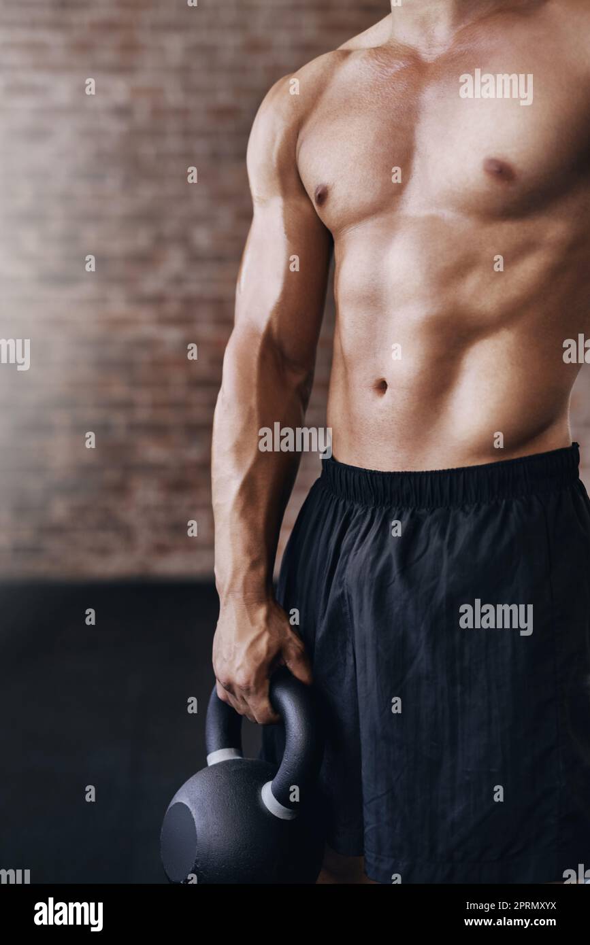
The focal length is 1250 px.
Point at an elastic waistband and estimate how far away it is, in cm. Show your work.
Location: (454, 481)
Edges: (322, 485), (579, 474)
Size in pixels = √((579 - 322)² + (485 - 474)²) = 257 px
Actual size ≈ 29.4 cm
Distance = focal length · actual size / size in pixels = 1250 · 29.4 / 257 = 143.0 cm
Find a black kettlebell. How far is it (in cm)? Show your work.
Location: (250, 801)
Edges: (214, 881), (303, 684)
Size in pixels = √((303 - 214)² + (881 - 684)²) = 216 px
Actual size ≈ 24.6 cm
Distance = focal length · actual size / size in pixels = 1250 · 24.6 / 216 = 142.4 cm
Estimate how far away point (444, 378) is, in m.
1.43
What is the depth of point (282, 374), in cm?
158.5
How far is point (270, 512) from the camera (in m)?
1.57
